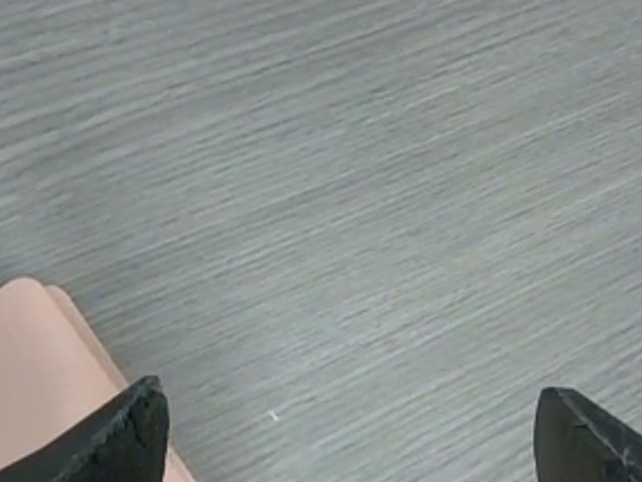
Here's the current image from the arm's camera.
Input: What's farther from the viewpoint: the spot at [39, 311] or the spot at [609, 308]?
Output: The spot at [609, 308] is further away.
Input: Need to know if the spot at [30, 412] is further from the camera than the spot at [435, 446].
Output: No.
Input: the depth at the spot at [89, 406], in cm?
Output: 25.0 centimetres or so.
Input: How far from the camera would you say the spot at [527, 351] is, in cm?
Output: Roughly 30.4 centimetres from the viewpoint.
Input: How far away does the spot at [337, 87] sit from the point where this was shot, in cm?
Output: Estimated at 29.0 centimetres.
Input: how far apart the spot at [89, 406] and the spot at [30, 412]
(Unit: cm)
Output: roughly 1.5 centimetres
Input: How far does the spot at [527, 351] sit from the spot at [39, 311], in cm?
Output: That's roughly 16.0 centimetres.
